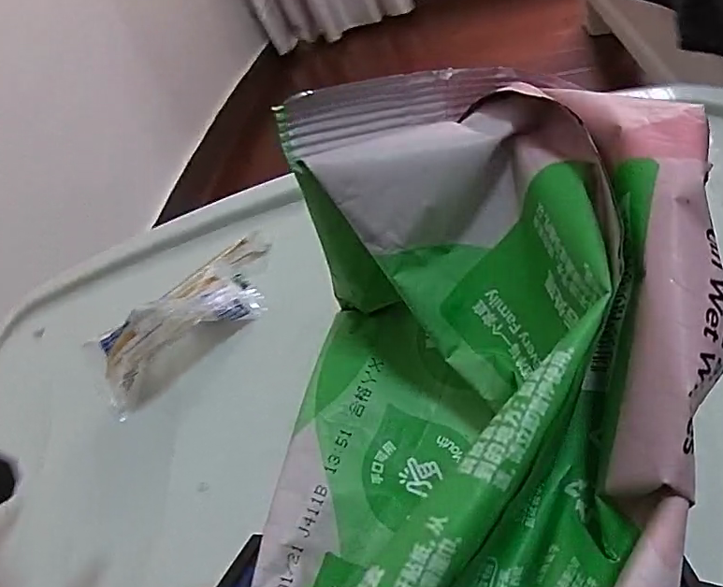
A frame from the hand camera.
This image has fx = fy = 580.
From the lens, the spot at pixel (533, 425) is about 7 cm away.
Looking through the camera, the spot at pixel (690, 134) is about 8 cm away.
From the spot at pixel (28, 49) to the spot at pixel (197, 84) it is 59 cm.
